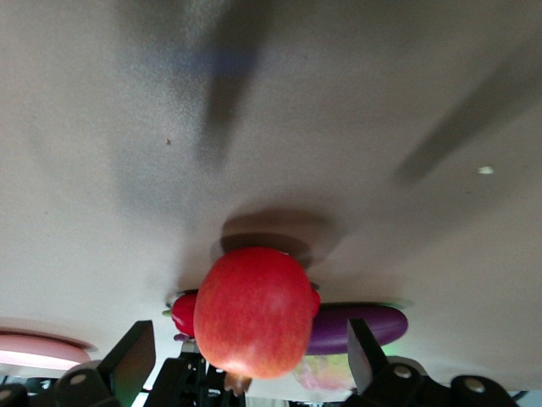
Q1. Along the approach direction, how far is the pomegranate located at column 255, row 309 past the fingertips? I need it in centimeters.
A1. 1.2

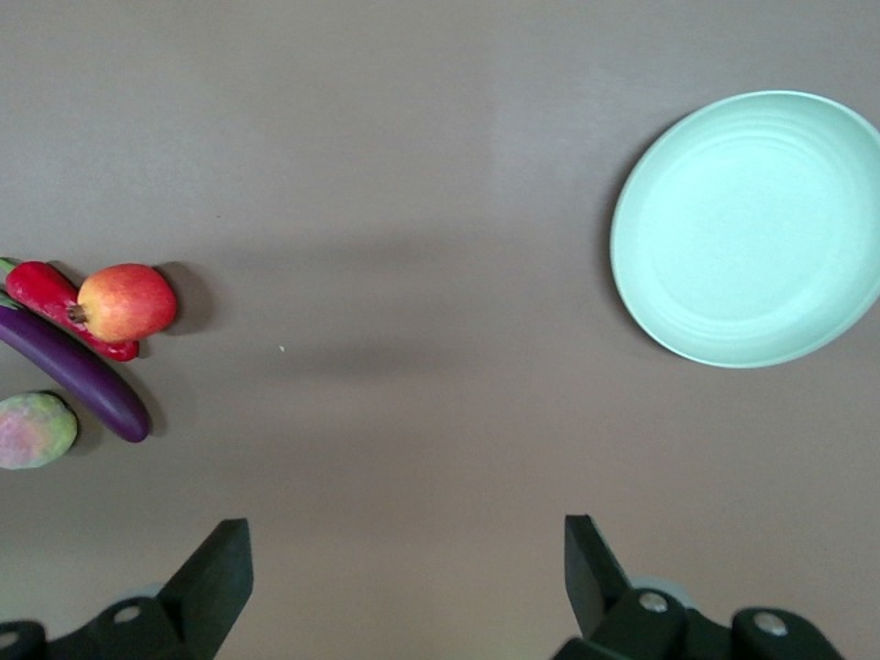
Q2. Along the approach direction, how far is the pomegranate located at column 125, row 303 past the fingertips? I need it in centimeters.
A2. 31.2

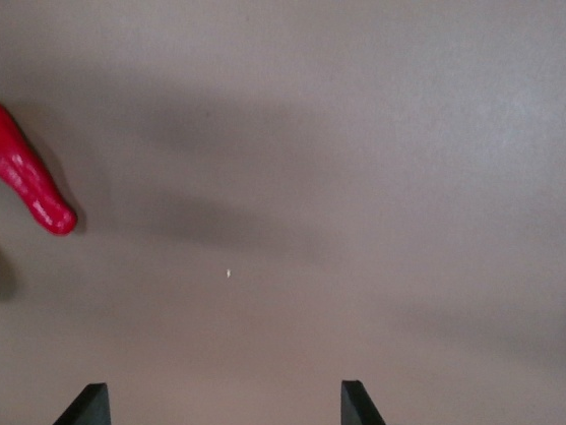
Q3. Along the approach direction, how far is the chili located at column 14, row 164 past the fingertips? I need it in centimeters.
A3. 18.9

